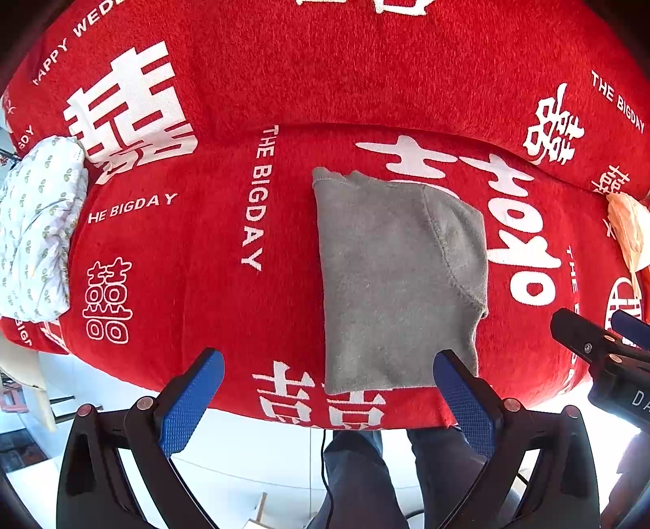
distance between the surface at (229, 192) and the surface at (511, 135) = 52.3 centimeters
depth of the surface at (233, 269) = 36.6 centimeters
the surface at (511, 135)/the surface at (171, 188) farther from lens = the surface at (171, 188)
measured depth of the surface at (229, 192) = 40.5 centimeters
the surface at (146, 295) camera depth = 37.2 centimeters
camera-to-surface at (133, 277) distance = 37.4 centimeters
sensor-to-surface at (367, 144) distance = 40.1 centimeters
